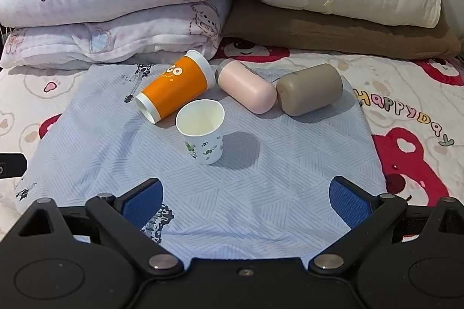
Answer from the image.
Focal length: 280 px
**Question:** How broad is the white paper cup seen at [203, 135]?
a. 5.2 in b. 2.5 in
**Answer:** b

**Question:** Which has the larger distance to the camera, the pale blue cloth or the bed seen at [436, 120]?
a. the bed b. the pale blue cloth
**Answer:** a

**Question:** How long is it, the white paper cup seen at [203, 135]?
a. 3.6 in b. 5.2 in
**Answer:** a

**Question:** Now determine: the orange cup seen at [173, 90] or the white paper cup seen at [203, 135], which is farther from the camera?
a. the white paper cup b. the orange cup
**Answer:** b

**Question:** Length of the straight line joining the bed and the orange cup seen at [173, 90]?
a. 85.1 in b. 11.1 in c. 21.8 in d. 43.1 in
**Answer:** c

